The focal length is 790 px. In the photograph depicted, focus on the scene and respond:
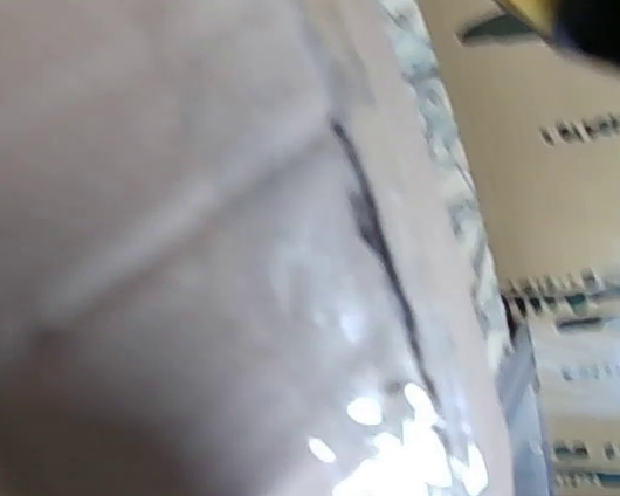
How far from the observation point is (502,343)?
2.293ft

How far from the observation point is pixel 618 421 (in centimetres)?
77.4

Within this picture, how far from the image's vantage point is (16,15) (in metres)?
0.081

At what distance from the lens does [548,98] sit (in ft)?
2.146

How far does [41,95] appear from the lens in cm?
8.3

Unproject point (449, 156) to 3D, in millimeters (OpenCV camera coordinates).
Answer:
(114, -72, 625)

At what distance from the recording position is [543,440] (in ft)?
2.645

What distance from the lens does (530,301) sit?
0.757 meters

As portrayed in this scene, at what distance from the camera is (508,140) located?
0.689 m

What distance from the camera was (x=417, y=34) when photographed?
59.8cm

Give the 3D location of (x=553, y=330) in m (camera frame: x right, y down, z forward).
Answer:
(0.249, 0.086, 0.760)
